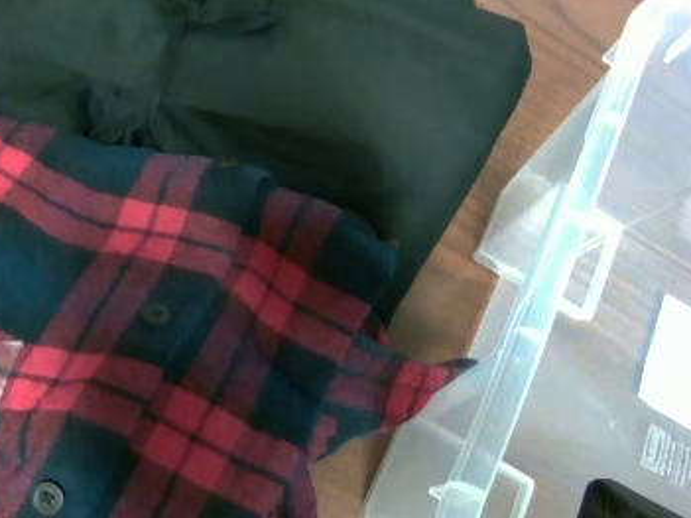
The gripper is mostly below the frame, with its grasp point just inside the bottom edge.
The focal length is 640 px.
(1) How far in front of the tool tip does the container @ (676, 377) sit along the gripper's axis, ignoring sideways offset? Roughly is fine. Tell me briefly.
Solution: 232 millimeters ahead.
(2) How far in front of the end effector tip, along its axis, is the black garment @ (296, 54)? Roughly is fine. Tell me briefly.
Solution: Estimated 274 millimeters.
(3) how far to strafe and how far to raise or lower to aim at the black garment
Roughly is fine. Reply in plain English.
Solution: 20 millimeters to the right and 37 millimeters up, then it's aligned.
(4) left or right to line up w/ the container? Tell me briefly.
Solution: Right for the container.
